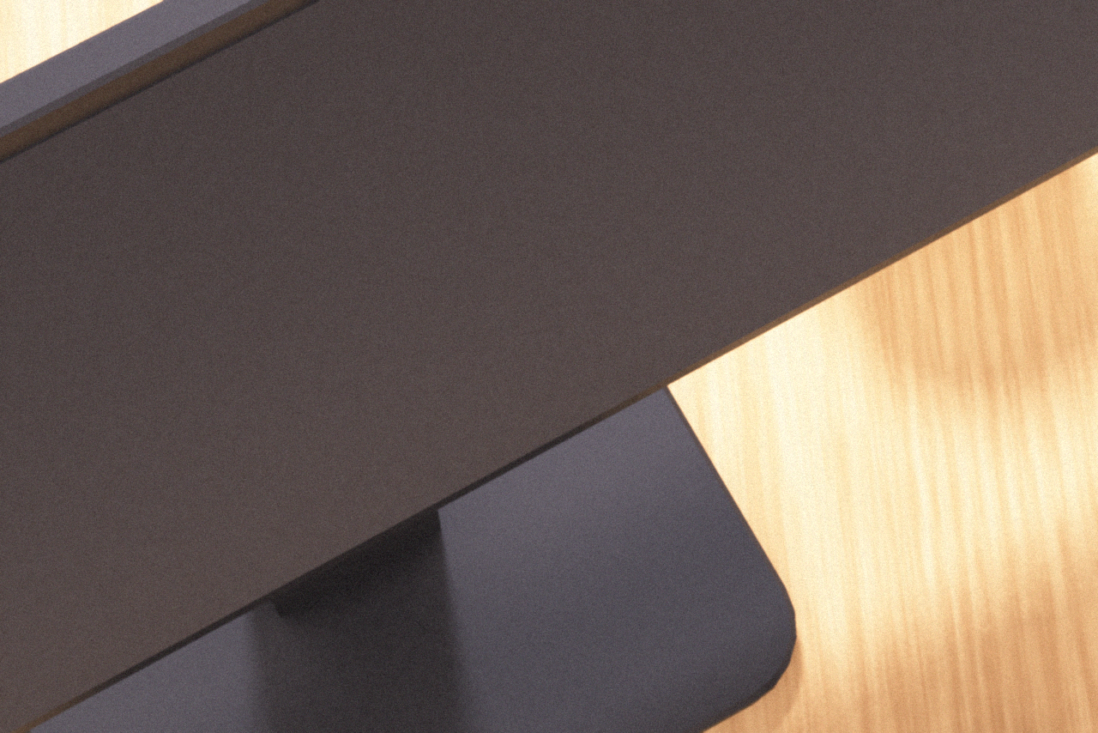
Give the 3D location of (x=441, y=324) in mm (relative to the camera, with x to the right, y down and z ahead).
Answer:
(-24, -9, 644)

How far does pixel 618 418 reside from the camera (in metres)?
0.89

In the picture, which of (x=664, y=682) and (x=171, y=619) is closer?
(x=171, y=619)

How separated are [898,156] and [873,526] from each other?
0.20 m

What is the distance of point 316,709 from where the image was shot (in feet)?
2.83

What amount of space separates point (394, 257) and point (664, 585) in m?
0.31

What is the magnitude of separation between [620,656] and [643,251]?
0.724 ft

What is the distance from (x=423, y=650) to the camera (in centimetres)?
86.6

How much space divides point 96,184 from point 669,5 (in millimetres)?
121

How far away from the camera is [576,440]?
2.900 ft

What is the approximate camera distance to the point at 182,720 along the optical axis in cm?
86.1

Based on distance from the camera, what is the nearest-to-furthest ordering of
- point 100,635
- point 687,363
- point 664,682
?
point 100,635 < point 687,363 < point 664,682

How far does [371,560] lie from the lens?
33.96 inches

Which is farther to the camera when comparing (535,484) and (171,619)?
(535,484)

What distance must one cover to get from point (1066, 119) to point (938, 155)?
55mm

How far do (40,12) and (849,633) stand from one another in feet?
1.07

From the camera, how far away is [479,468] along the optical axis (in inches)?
30.89

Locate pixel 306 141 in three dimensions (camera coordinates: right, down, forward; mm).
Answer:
(-42, -39, 504)

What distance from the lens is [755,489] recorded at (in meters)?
0.89

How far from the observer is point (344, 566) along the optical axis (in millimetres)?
852

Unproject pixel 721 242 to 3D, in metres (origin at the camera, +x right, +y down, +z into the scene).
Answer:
(0.042, -0.030, 0.705)

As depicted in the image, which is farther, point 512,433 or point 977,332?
point 977,332

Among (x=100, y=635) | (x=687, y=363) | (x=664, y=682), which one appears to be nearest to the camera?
(x=100, y=635)
